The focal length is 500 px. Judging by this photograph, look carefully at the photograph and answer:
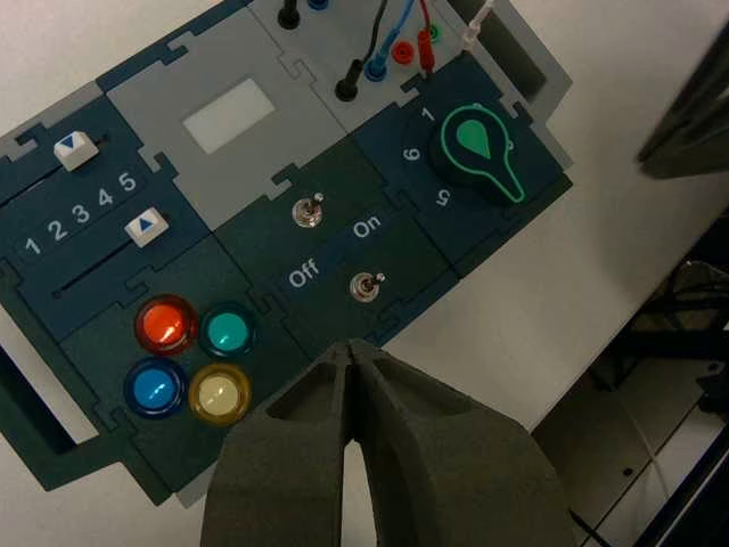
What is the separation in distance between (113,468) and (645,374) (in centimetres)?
56.9

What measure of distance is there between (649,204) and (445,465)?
443 millimetres

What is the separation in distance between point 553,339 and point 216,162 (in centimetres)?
29.1

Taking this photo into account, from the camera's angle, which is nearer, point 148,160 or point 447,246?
point 148,160

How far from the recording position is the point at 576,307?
41.4 cm

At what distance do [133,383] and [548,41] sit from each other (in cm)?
42.6

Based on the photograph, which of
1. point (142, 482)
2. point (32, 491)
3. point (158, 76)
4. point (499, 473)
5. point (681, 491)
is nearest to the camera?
point (499, 473)

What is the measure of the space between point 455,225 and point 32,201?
0.782ft

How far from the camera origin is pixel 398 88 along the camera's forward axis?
0.306 m

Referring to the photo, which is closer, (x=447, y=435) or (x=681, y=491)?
(x=447, y=435)

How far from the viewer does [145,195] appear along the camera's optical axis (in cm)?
26.3

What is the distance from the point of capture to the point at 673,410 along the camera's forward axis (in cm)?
53.3

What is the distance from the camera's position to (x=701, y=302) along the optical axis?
1.332 meters

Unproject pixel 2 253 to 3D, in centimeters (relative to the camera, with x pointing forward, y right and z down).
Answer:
(24.1, -19.0, -1.1)

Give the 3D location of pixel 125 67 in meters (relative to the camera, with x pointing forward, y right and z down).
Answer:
(0.269, -0.136, -0.118)

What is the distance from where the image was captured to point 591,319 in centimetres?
41.6

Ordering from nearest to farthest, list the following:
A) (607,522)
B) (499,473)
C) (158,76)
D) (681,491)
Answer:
(499,473) < (158,76) < (681,491) < (607,522)

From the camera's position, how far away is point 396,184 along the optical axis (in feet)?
0.978

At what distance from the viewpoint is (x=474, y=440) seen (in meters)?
0.081

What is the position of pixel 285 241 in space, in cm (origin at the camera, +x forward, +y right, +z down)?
(27.9, -4.6, -1.9)

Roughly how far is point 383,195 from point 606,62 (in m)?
0.288

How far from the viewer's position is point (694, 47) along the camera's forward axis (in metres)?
0.474

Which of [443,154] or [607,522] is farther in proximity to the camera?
[607,522]
